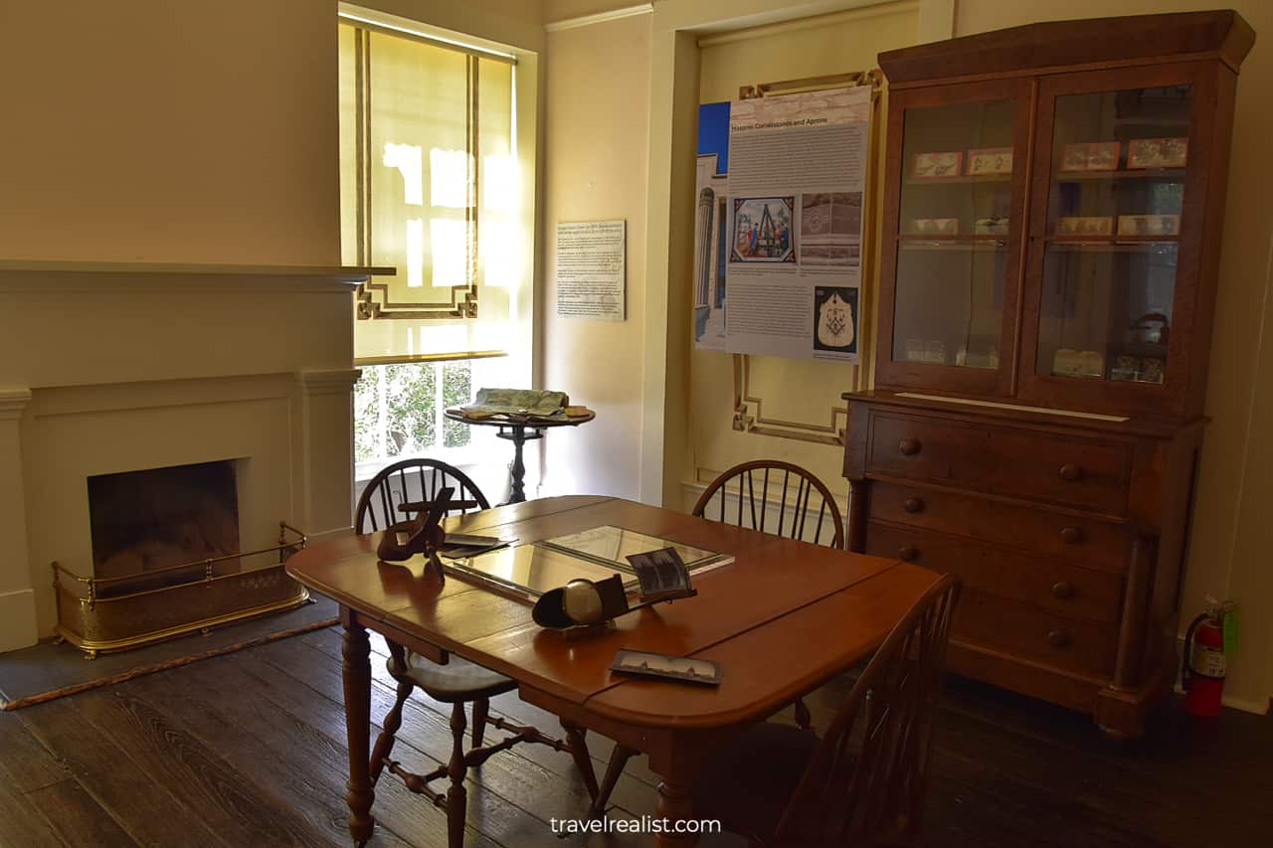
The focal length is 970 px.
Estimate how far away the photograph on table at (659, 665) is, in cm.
160.6
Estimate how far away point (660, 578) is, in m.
1.944
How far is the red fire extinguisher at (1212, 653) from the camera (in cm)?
310.7
